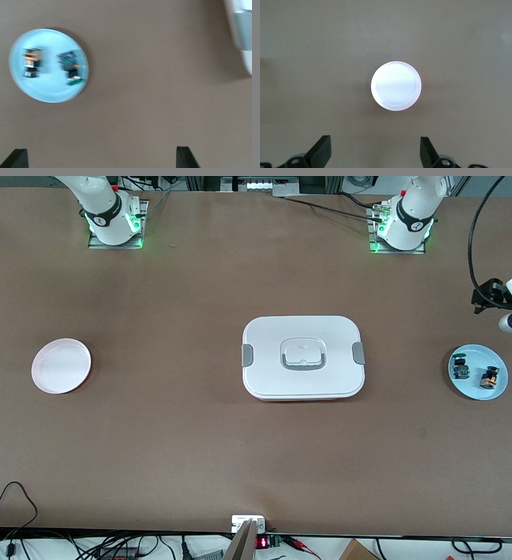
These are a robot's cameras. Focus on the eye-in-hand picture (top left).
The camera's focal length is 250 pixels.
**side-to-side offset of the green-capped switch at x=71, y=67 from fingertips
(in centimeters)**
left: 10.1 cm

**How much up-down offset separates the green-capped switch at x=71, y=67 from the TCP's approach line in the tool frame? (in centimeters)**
up: 0.5 cm

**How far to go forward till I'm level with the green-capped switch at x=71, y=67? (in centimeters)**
41.1 cm

